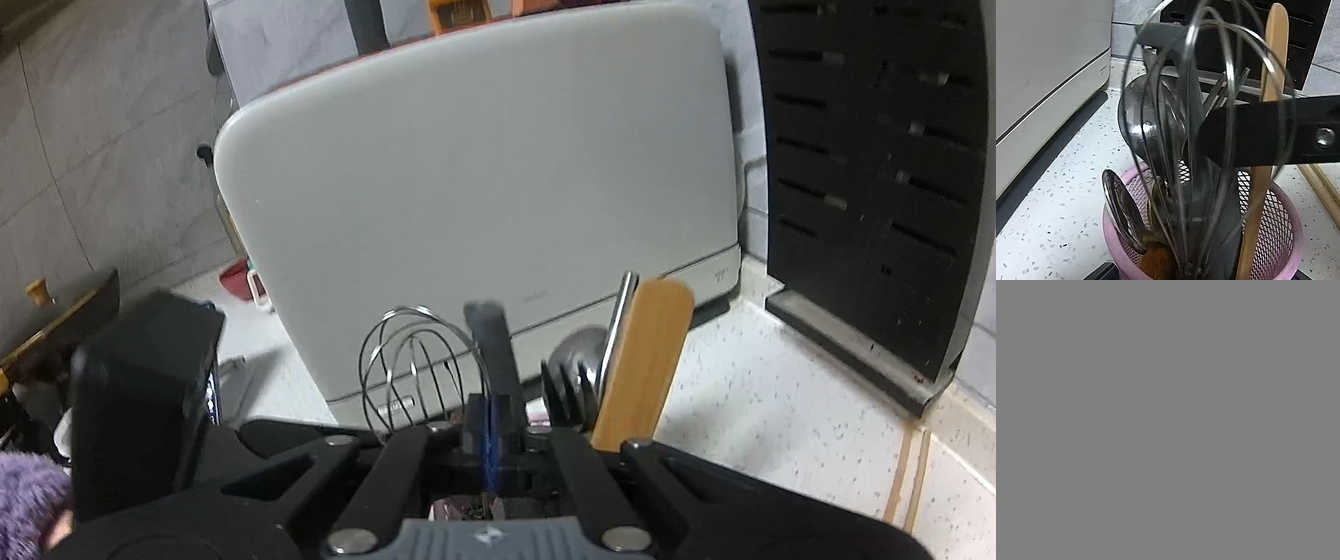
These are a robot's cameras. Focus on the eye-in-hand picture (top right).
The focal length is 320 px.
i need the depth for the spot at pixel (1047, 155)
30.8 centimetres
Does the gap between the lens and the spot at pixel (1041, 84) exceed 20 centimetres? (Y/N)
Y
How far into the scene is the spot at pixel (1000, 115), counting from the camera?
22.0 centimetres
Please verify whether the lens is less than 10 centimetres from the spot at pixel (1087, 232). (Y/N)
N
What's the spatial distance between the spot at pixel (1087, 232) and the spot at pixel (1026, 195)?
7.3 centimetres
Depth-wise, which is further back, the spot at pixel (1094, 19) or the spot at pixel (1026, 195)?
The spot at pixel (1094, 19)
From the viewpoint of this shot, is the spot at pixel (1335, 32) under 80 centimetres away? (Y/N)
Y
